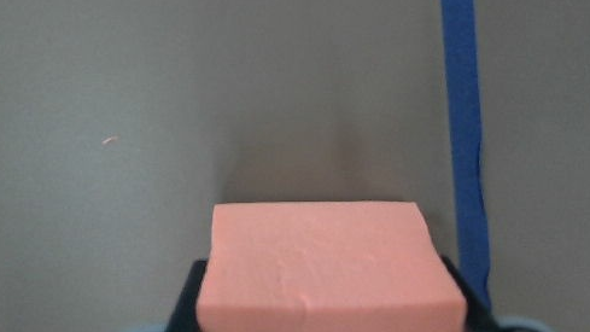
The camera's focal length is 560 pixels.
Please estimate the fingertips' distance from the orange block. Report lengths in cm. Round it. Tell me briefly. Something like 4 cm.
